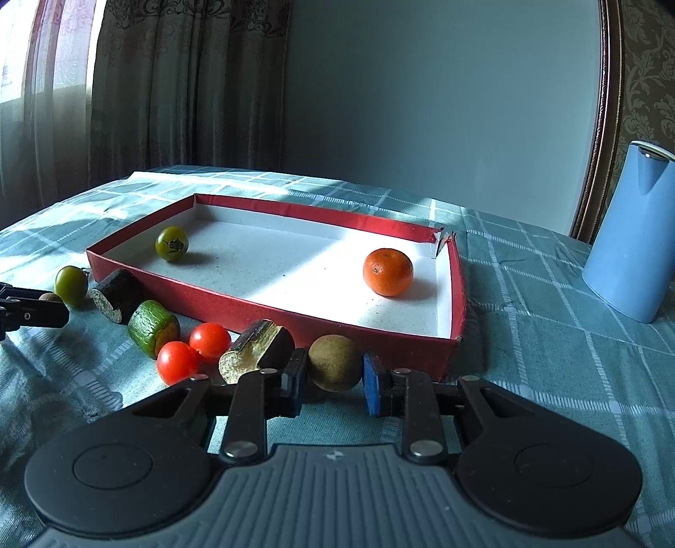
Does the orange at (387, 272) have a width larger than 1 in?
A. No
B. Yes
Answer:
B.
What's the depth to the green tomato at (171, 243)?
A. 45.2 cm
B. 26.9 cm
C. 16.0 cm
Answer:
B.
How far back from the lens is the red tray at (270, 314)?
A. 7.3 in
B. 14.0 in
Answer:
A.
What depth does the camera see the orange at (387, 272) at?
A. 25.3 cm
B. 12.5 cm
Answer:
A.
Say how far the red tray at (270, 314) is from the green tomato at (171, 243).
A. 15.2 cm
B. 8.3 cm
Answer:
A.
